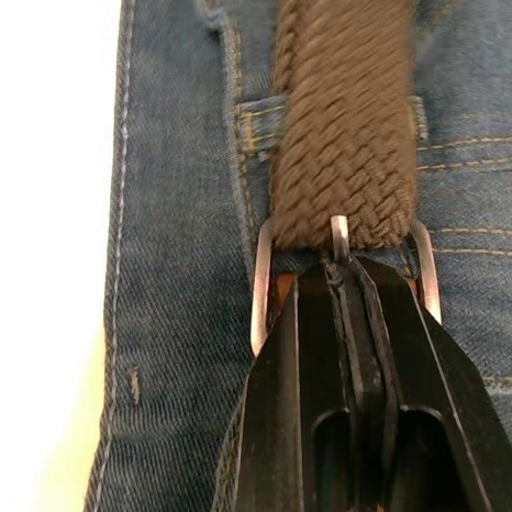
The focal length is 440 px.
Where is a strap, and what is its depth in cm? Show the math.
Position in the image: (346, 154)
Endpoints: (284, 124), (411, 124)
Span in the image = 411 - 284 = 127 px
Physical span ~ 3.0 cm
Distance = focal length * physical span / span in the image = 440 * 3.0 / 127 = 10.4 cm
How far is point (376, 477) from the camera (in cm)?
6.3
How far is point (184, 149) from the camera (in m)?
0.118
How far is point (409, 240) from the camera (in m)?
0.102
